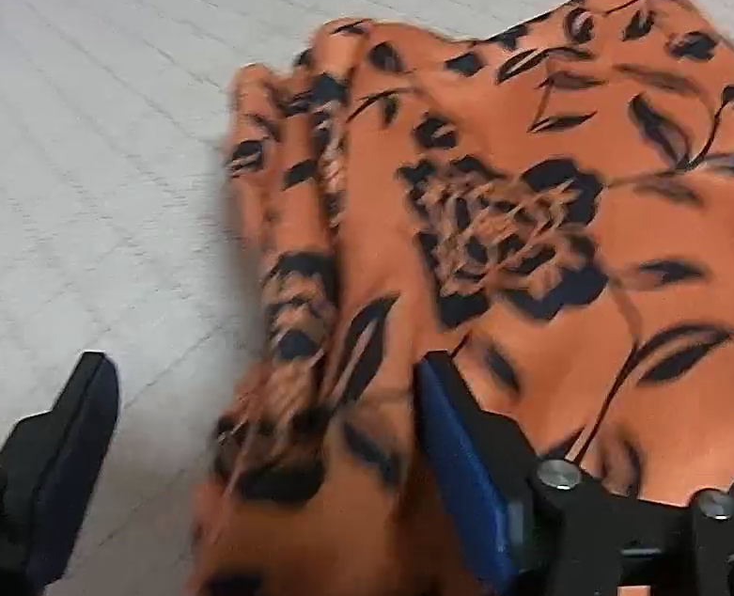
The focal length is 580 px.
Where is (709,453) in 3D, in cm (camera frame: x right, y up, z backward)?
(8.5, -4.0, -12.0)

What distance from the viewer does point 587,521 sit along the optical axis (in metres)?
0.074

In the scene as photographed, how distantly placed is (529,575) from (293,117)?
0.154 metres

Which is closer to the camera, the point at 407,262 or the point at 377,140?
the point at 407,262

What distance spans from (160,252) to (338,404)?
156mm

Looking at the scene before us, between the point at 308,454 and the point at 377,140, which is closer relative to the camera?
the point at 308,454

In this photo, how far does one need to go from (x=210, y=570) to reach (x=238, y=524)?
0.011 metres

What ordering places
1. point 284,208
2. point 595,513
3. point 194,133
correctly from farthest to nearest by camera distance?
point 194,133 → point 284,208 → point 595,513

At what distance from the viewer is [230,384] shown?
0.203m

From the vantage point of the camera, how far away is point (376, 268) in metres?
0.134

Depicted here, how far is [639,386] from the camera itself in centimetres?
13.4

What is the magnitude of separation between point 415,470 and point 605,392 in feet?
0.184

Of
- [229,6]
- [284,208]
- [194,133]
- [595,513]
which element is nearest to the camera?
[595,513]

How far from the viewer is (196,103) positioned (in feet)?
0.997

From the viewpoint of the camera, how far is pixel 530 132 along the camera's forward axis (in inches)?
7.63

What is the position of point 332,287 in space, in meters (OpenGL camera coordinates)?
(-0.008, 0.003, -0.139)

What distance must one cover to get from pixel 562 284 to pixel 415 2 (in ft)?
0.925

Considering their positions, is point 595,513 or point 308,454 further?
point 308,454

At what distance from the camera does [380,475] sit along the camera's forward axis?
108mm

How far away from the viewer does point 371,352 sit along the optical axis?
0.121 meters

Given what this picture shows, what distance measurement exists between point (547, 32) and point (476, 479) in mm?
205

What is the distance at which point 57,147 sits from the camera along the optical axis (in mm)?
292

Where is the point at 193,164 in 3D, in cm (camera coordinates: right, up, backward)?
(-8.7, 6.7, -27.4)
